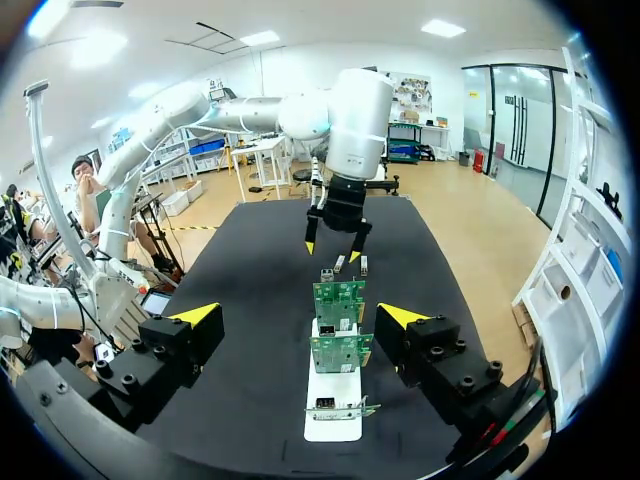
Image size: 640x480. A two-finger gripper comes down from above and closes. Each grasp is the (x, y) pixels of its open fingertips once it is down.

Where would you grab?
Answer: [[305, 346], [374, 340]]

